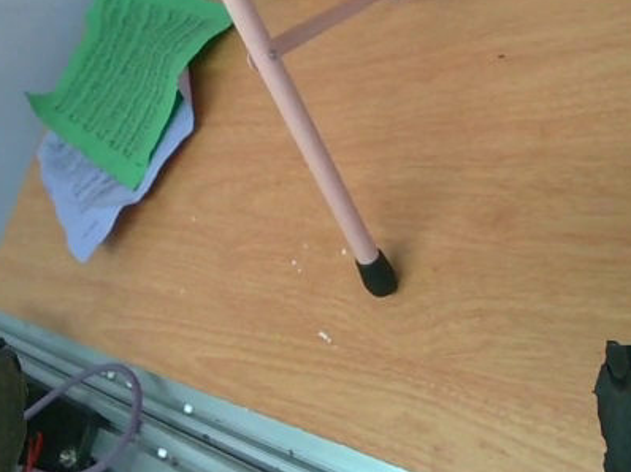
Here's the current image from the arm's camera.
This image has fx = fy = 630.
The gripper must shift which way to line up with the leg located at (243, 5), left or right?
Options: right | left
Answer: left
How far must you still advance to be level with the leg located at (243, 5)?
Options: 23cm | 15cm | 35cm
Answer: 23cm
